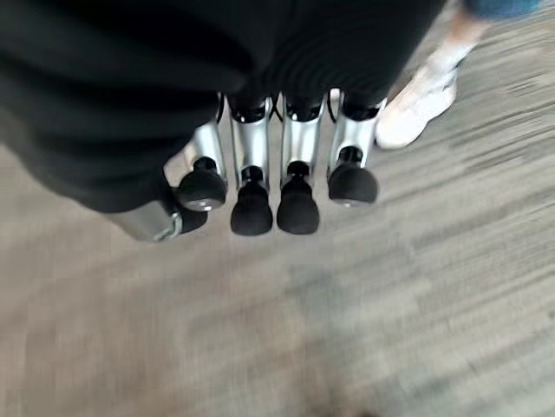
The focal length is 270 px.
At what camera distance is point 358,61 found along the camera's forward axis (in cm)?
7.4

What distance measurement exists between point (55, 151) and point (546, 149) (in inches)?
34.71

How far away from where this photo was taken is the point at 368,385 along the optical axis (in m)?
0.493

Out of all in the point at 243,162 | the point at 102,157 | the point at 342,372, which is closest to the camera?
the point at 102,157

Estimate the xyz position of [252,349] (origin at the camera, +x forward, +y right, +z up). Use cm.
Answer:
(53.3, -2.2, -24.8)

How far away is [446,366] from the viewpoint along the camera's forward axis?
0.491 m

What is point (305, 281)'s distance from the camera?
22.56 inches

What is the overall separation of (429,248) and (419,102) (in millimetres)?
317

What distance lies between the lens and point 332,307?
0.548 m

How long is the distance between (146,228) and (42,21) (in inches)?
2.40

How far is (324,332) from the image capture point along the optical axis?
1.749 ft

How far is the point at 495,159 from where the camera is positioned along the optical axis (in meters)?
0.613

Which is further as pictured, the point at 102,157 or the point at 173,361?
the point at 173,361

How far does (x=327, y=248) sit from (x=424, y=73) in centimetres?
41.3

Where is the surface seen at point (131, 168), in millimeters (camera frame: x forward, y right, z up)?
(70, -34, 13)

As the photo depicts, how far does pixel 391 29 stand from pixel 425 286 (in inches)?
22.92

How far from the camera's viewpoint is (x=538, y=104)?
2.132 feet

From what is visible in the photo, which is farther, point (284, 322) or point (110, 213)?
point (284, 322)

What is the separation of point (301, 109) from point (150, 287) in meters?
0.588

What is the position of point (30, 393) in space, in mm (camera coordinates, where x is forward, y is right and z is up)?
(546, -471, -346)

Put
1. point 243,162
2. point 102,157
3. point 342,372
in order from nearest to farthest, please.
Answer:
1. point 102,157
2. point 243,162
3. point 342,372

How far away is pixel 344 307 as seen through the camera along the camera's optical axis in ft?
1.792
